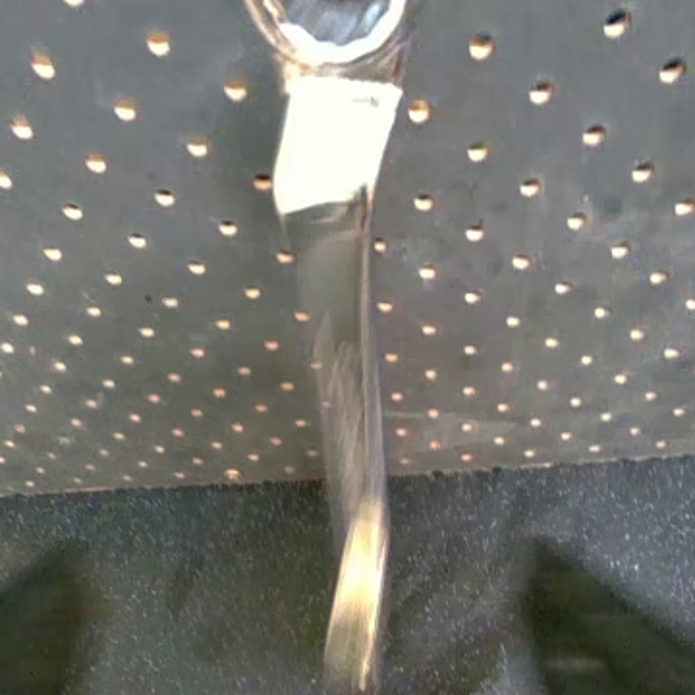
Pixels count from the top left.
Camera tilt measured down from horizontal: 57°
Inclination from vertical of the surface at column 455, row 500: 90°
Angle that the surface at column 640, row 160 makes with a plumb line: 5°
